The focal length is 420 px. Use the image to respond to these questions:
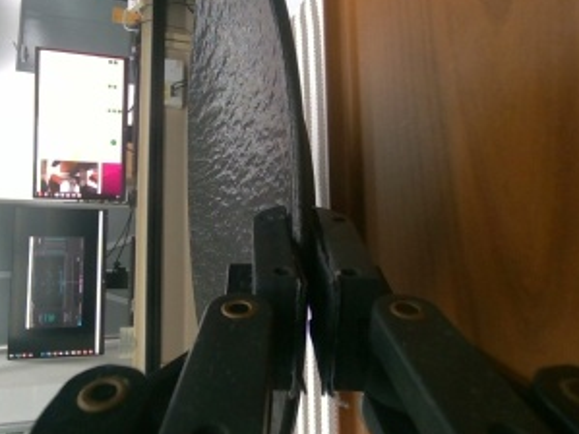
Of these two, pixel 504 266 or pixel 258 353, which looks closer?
pixel 258 353

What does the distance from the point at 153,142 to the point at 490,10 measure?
1.114 m

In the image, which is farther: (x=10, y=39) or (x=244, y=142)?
(x=10, y=39)

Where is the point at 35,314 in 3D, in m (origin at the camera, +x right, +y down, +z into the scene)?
(-1.011, 0.390, 1.592)

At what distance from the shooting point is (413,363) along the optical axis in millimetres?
59

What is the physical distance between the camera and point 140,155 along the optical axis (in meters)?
1.426

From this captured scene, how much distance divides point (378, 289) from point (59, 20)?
446.0 cm

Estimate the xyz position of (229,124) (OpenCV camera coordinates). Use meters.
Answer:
(-0.027, -0.041, 0.188)

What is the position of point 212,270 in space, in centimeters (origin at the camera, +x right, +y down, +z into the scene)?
(-4.2, 2.9, 22.4)

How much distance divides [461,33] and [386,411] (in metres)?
0.155

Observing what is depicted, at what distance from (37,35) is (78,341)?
3.151m

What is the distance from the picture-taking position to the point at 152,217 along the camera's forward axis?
1130mm

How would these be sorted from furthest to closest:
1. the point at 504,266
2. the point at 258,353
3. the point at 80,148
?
the point at 80,148 → the point at 504,266 → the point at 258,353

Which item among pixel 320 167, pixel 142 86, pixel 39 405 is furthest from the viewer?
pixel 142 86

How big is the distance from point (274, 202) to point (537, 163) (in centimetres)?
8.6

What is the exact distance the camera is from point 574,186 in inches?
5.09

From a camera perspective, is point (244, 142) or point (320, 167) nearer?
point (244, 142)

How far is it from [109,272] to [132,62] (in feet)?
3.011

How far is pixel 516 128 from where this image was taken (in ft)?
0.486

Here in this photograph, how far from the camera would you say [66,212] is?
167.3cm

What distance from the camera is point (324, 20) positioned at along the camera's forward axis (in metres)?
0.265

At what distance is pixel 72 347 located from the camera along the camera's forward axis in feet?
5.303

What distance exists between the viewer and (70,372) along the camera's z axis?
4.532 ft
